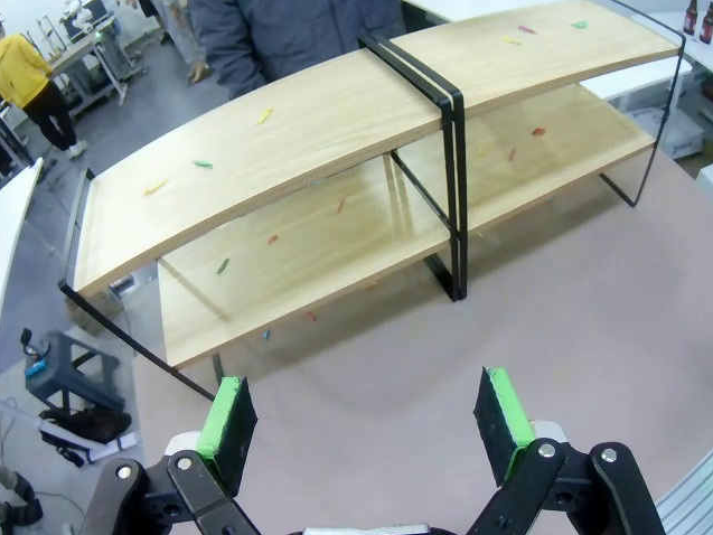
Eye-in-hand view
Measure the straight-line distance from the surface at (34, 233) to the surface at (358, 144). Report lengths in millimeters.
It comes to 3393 millimeters.

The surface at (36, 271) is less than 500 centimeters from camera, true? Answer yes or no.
yes

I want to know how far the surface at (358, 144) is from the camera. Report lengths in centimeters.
I'd estimate 35.5 centimeters.

